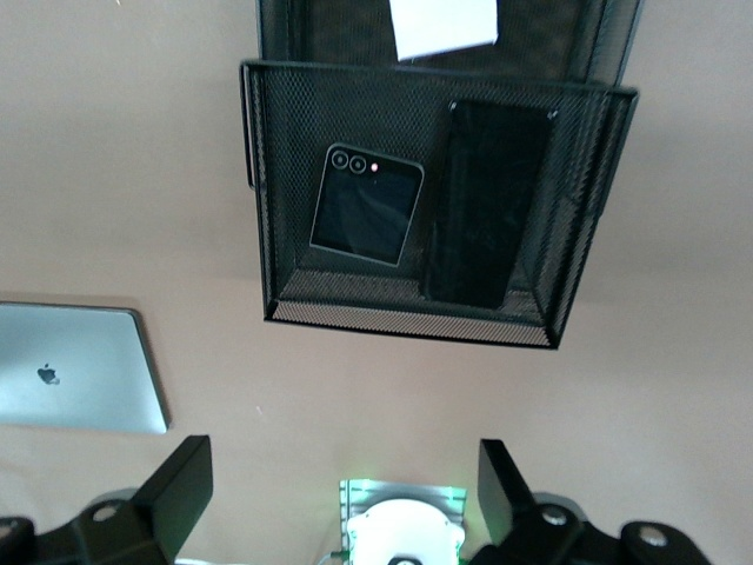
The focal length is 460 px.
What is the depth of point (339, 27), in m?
0.407
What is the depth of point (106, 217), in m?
0.520
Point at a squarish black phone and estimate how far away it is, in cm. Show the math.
Position in the image: (364, 205)
Edges: (353, 255), (378, 154)
Size in pixels = √((378 - 353)² + (255 - 154)²) = 104 px
Actual size ≈ 8.2 cm
Distance from the camera = focal length · actual size / size in pixels = 460 · 8.2 / 104 = 36.3 cm
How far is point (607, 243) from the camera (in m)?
0.485
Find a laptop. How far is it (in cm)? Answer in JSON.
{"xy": [77, 383], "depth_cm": 64.5}
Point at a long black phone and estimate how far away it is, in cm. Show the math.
Position in the image: (491, 203)
Edges: (473, 307), (503, 106)
Size in pixels = √((503 - 473)² + (307 - 106)²) = 203 px
Actual size ≈ 15.3 cm
Distance from the camera = focal length · actual size / size in pixels = 460 · 15.3 / 203 = 34.7 cm
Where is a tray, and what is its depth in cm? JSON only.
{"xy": [413, 318], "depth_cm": 39.0}
